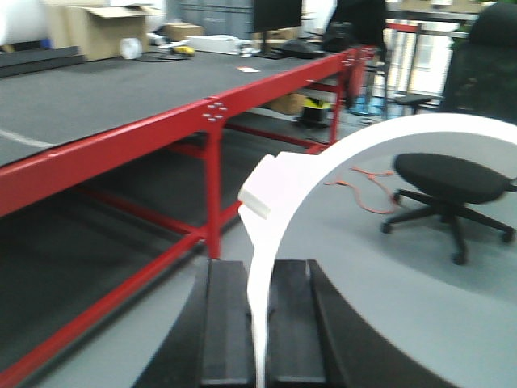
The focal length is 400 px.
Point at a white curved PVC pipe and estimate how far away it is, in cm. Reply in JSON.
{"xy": [283, 179], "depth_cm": 14.5}
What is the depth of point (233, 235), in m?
2.00
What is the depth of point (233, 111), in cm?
153.0
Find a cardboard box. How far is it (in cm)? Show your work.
Position in the image: (176, 31)
Edges: (164, 31), (203, 31)
Size in pixels = 203 − 164 = 39 px
Real size ≈ 25.5 cm
Depth = focal length × real size ÷ size in pixels = 400 × 25.5 ÷ 39 = 261.5 cm
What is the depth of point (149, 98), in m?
1.38
